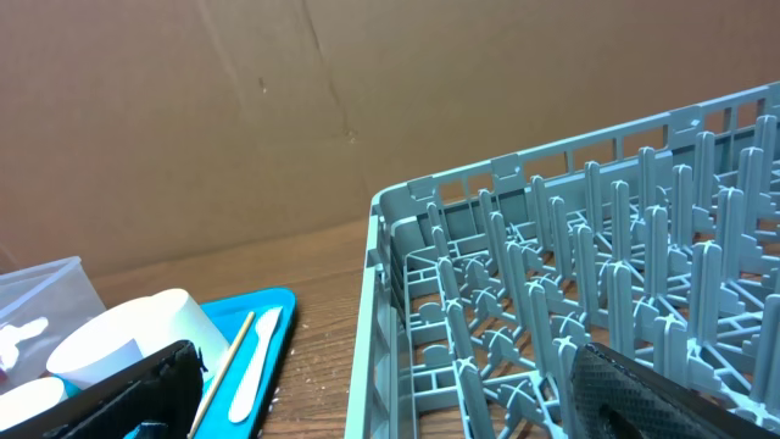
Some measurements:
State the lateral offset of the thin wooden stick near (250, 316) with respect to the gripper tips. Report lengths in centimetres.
16.3cm to the left
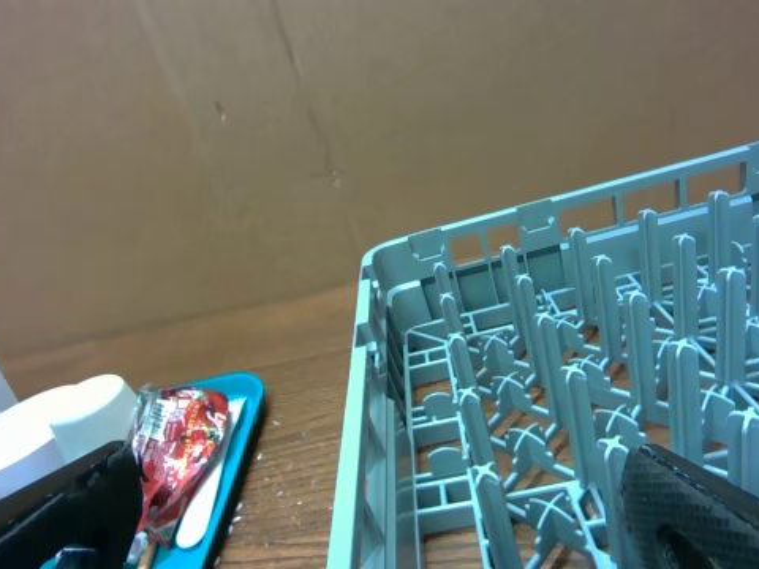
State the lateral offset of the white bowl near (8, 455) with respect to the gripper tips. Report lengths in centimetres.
30.0cm to the left
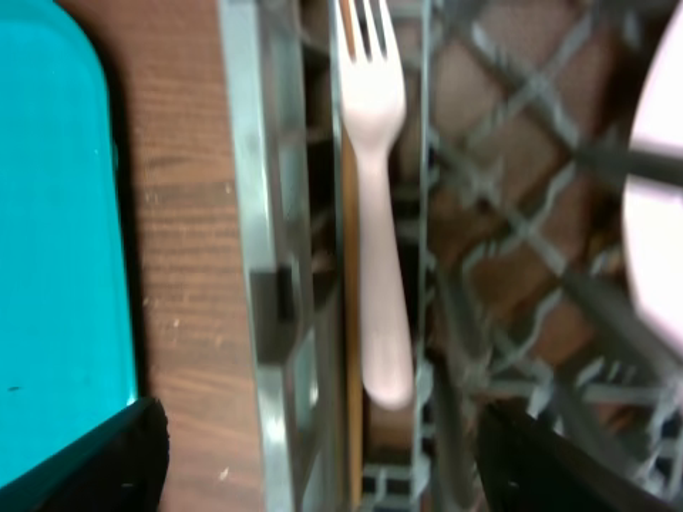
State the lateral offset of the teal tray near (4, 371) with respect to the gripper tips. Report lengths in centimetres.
19.8cm to the left
